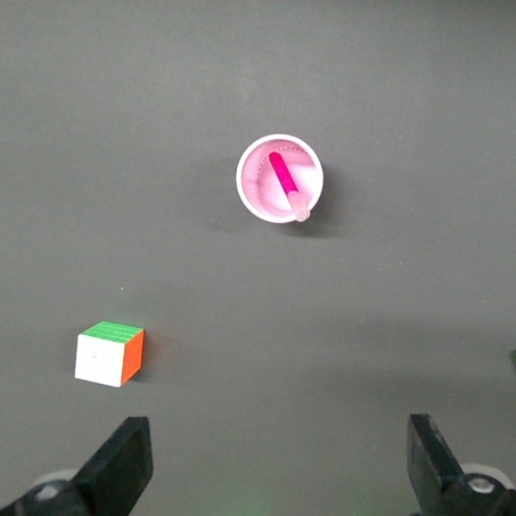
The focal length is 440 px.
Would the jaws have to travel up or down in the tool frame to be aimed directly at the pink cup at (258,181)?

Up.

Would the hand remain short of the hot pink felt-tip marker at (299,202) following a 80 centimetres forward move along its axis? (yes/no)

No.

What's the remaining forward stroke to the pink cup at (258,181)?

15.6 inches.

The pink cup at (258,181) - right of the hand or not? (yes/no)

No.

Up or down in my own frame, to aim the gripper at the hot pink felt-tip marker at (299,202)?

Up.

